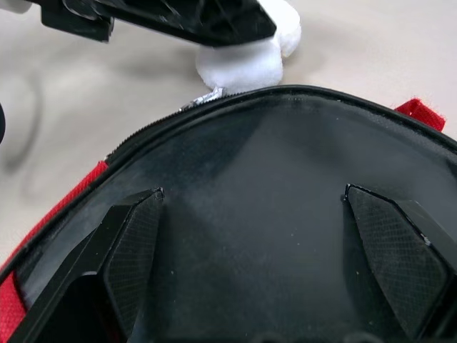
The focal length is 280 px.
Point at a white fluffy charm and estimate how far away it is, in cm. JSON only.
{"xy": [248, 67], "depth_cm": 14.4}
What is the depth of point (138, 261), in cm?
7.8
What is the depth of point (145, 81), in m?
0.172
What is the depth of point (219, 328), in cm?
8.3
